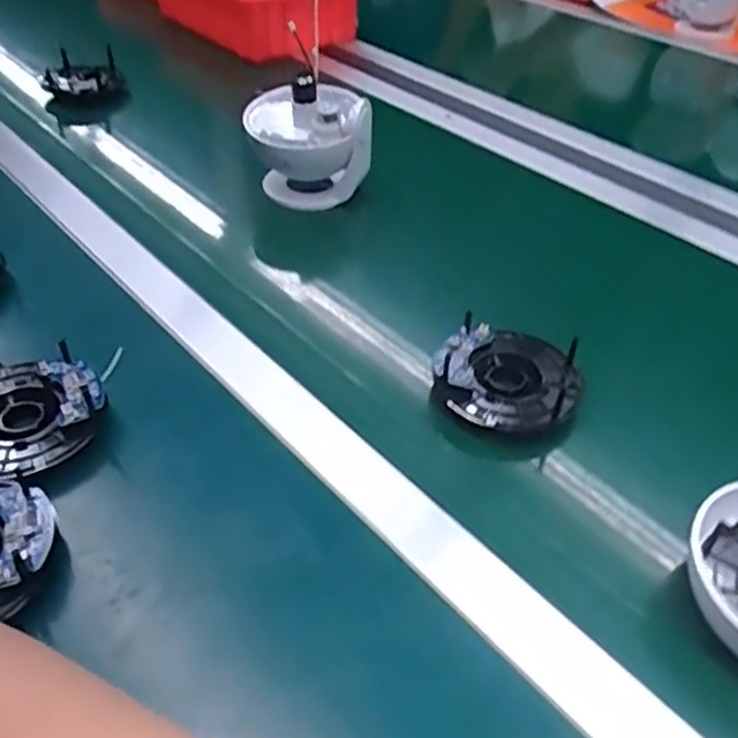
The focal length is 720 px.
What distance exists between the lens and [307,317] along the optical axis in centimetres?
58.5

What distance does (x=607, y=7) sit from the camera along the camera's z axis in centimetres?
118.9

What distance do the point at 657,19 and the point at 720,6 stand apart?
14.8 centimetres

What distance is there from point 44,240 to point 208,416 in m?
0.274

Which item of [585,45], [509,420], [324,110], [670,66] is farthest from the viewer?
[585,45]

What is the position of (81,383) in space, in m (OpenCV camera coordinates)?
(-0.187, 0.009, 0.471)

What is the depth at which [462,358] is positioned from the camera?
0.506m

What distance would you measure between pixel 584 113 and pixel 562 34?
0.685 feet

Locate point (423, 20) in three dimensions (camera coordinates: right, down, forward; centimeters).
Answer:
(12.1, -76.9, 159.5)

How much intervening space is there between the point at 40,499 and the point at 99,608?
72mm

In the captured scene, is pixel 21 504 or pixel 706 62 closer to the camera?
pixel 21 504

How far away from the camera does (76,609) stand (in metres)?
0.375

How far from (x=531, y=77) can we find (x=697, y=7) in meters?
0.516

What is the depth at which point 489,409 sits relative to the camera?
48.3 centimetres

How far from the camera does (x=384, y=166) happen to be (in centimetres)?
70.6

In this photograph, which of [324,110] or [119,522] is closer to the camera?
[119,522]

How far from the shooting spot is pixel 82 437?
0.453 m

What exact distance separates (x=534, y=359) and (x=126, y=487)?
11.41 inches

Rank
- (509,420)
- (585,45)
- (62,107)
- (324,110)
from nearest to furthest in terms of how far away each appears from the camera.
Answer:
(509,420), (324,110), (62,107), (585,45)

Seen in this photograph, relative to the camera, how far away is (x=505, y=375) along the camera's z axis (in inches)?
20.07

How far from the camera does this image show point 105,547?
1.337ft

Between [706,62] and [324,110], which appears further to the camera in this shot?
[706,62]

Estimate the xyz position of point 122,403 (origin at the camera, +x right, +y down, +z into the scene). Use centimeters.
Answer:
(-16.5, 2.3, 48.4)
